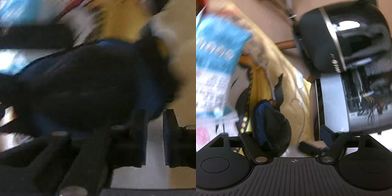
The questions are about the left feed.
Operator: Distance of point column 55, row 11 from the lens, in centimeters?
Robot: 29.0 cm
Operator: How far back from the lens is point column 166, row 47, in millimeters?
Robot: 227 mm
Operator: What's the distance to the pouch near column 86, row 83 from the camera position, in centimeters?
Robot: 20.1 cm
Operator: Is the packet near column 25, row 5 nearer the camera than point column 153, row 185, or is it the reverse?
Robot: point column 153, row 185
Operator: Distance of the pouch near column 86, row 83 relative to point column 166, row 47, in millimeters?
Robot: 80 mm
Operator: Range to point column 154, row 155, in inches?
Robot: 7.6 in
